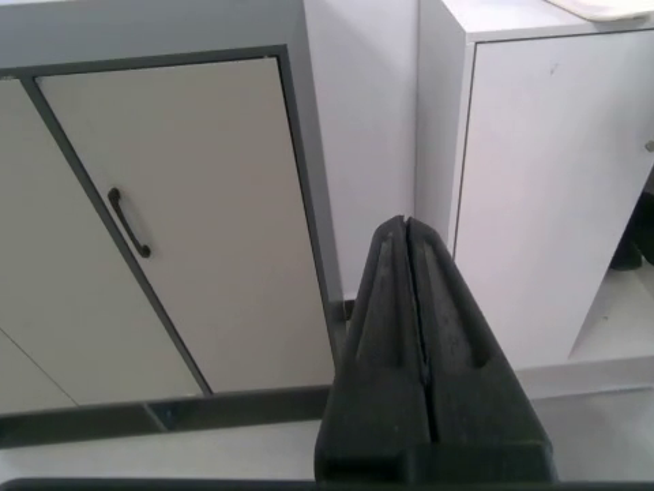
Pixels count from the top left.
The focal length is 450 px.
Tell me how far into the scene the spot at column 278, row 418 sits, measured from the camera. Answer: ~939 mm
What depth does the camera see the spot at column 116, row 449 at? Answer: ~956 mm
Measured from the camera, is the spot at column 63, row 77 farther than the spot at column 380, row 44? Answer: no
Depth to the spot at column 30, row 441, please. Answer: ~977 mm
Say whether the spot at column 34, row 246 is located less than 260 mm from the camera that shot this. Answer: no
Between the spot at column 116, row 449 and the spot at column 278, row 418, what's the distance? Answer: ~336 mm
